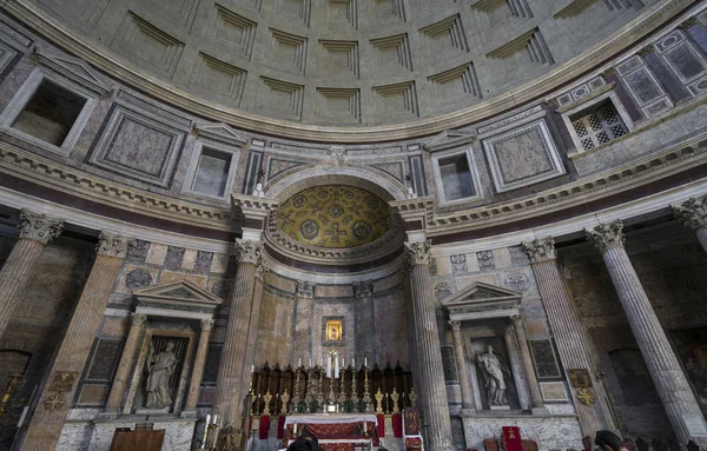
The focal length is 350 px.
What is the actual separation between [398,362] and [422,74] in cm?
1415

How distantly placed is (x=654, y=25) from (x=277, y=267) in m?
17.2

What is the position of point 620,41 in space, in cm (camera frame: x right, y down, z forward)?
(1028, -708, 1330)

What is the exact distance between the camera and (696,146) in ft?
33.5

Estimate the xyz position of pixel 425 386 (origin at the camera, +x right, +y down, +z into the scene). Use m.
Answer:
(2.20, 4.89, 10.47)

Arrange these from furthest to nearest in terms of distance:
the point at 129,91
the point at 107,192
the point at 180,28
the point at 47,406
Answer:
the point at 180,28 > the point at 129,91 > the point at 107,192 > the point at 47,406

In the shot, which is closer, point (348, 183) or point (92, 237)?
point (92, 237)

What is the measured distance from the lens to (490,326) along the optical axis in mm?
11992

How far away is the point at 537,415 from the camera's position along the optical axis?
10125 millimetres

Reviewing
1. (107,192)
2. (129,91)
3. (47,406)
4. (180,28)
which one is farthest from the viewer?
(180,28)

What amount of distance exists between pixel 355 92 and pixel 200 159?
29.2ft

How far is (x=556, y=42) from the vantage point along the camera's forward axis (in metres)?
15.3

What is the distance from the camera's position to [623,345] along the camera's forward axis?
1194 centimetres

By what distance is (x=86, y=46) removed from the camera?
42.9ft

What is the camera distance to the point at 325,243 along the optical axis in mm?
16547

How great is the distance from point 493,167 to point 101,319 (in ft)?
49.5

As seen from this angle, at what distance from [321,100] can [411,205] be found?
9.22 metres

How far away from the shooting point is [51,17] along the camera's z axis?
12406mm

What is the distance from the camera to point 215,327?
1192 cm

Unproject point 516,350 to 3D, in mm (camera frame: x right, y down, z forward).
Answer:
(5339, 4086, 11297)

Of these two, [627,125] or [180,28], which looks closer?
[627,125]

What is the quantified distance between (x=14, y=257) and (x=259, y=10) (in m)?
15.9

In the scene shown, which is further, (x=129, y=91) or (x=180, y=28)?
(x=180, y=28)
